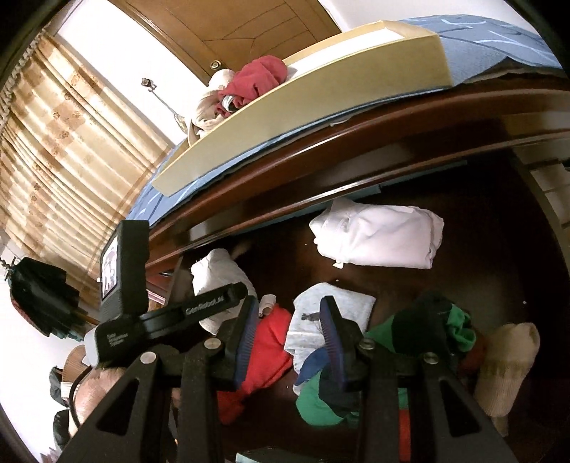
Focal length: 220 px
Query: What's the depth of the tray at [321, 107] in this frame, in cm? Leave out the unit.
Result: 11.1
Query: What's the depth of the red cloth at [271, 342] in this frame, in cm? Leave out the unit.
Result: 19.9
Query: What's the depth of the point at [472, 218] in this frame, in cm? Leave out the unit.
Result: 16.9
Query: What's the depth of the point at [170, 140] in this frame, in cm? Leave out the unit.
Result: 119.7
Query: What's the depth of the point at [267, 411] in this frame, in cm? Leave out the unit.
Result: 18.6
Query: What's the depth of the point at [244, 61] in this frame, in cm? Leave out the unit.
Result: 94.2
